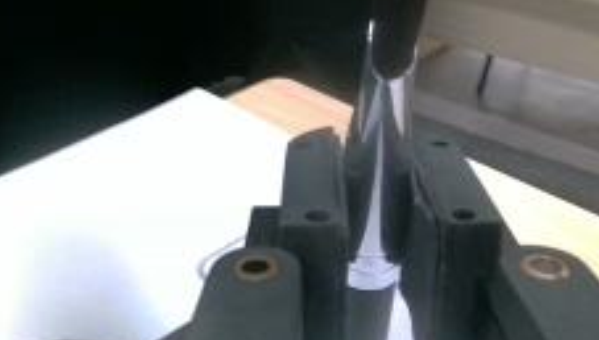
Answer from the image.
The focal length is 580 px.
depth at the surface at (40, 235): 0.416 metres
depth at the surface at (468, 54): 2.115 metres
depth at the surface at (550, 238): 0.395 metres
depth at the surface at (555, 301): 0.062 metres
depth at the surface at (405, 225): 0.090 metres
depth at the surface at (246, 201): 0.425 metres
